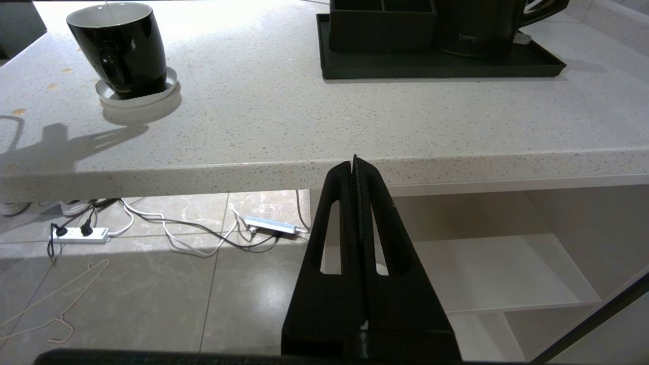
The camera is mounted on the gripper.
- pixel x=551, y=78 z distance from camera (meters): 0.454
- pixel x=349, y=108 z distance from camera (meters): 0.394
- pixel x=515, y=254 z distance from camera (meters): 0.648
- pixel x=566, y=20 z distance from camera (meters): 0.641
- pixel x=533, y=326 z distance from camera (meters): 0.824
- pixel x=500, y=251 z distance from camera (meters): 0.652
